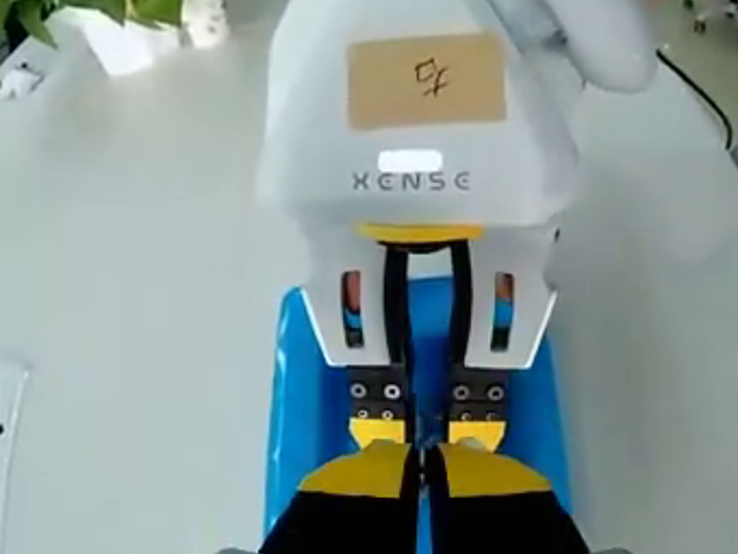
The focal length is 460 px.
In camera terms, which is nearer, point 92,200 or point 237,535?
point 237,535

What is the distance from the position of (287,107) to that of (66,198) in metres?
0.41

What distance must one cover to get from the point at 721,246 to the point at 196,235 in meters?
0.38

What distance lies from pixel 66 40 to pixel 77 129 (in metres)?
0.40

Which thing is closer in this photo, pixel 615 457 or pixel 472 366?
pixel 472 366

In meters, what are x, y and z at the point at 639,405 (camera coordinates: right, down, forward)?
(0.144, 0.073, 0.210)

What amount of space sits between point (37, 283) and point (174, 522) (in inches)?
9.46

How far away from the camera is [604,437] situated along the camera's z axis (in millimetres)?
206

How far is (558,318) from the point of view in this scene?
9.69 inches

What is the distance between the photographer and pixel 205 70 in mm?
450

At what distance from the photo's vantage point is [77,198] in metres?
0.37

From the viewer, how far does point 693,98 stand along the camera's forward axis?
1.086ft

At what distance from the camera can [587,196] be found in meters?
0.29

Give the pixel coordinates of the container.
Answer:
[296,433]

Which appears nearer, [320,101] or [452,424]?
[320,101]

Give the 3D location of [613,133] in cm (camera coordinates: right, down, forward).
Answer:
(19.6, -11.5, 31.9)

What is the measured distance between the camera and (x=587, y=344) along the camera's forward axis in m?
0.23

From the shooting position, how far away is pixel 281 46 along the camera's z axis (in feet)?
0.29
